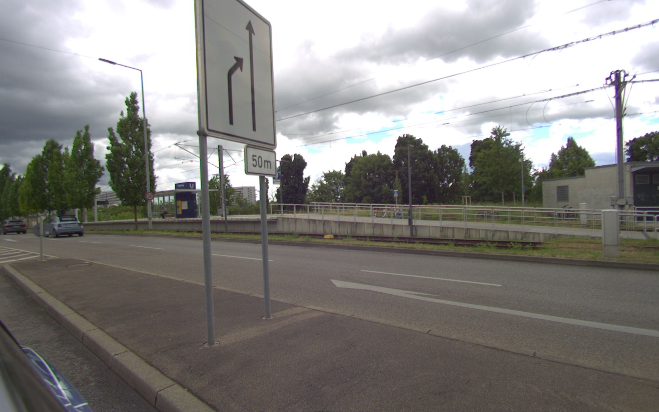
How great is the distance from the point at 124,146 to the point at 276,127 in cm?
2714

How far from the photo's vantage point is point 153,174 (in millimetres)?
26618

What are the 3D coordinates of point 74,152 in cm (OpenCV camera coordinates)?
(-2347, -477, 3220)

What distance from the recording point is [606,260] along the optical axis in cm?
796

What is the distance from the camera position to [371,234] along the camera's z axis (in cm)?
1949

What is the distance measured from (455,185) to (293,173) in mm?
25724

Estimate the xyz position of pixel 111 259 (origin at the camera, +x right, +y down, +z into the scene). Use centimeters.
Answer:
(-718, 178, 1152)

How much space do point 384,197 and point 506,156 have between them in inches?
601

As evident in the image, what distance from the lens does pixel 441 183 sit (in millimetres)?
45367

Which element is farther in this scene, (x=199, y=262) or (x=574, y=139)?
(x=574, y=139)

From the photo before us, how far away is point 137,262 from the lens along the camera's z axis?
34.6ft

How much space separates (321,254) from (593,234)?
1096cm

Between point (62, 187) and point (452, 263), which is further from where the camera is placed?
point (62, 187)

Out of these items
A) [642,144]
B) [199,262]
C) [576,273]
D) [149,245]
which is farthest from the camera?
[642,144]

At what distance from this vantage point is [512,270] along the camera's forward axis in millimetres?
7778

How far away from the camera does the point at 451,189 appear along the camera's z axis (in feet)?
149

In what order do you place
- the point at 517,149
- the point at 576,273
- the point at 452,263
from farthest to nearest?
the point at 517,149
the point at 452,263
the point at 576,273

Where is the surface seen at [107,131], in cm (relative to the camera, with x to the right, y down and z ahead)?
(-1676, -551, 2647)

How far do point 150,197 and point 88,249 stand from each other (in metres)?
9.47

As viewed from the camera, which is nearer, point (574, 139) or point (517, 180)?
point (517, 180)

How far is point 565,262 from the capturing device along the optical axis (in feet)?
27.5

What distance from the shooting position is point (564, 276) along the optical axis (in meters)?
7.00

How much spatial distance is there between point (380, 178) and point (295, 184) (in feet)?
58.8
